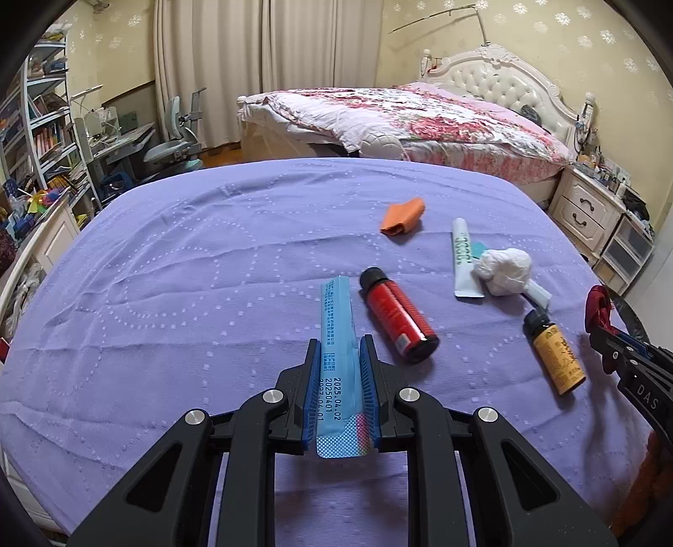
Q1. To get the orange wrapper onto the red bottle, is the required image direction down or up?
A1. down

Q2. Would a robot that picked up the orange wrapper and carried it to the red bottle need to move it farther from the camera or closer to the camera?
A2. closer

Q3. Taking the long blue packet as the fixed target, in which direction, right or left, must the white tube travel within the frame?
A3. left

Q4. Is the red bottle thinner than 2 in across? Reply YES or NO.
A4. YES

